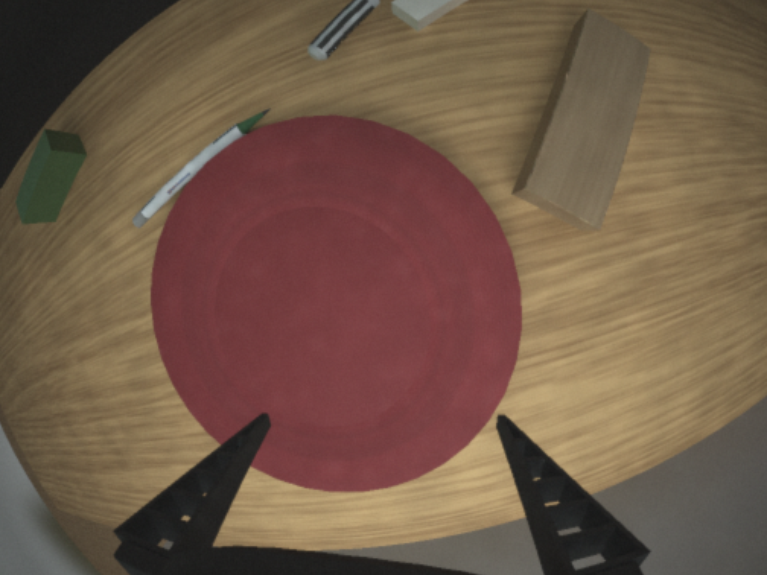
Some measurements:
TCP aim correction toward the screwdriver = 27 mm to the left, 202 mm up
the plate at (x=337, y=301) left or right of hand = left
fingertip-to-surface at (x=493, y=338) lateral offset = 62 mm to the right
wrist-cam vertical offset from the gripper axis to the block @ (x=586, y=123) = 125 mm up
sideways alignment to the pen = 138 mm to the left
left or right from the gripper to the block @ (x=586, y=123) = right
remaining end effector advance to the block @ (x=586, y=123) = 91 mm
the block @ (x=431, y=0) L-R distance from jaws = 24 mm to the right
